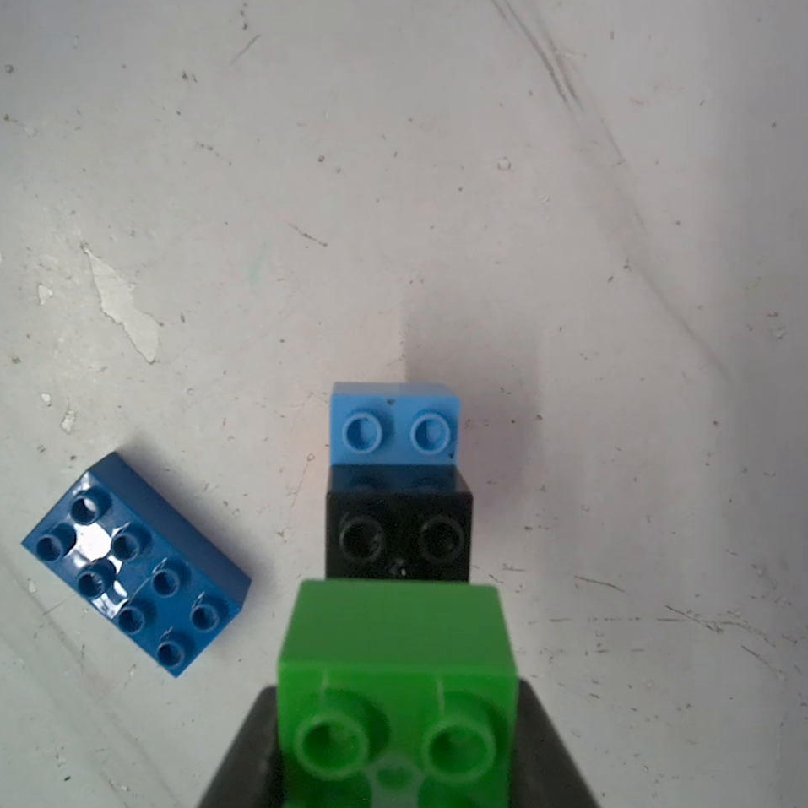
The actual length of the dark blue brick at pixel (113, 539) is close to 6.2 centimetres.
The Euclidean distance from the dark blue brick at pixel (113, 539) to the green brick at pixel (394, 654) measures 13.3 centimetres.
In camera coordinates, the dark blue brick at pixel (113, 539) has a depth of 17.4 centimetres.
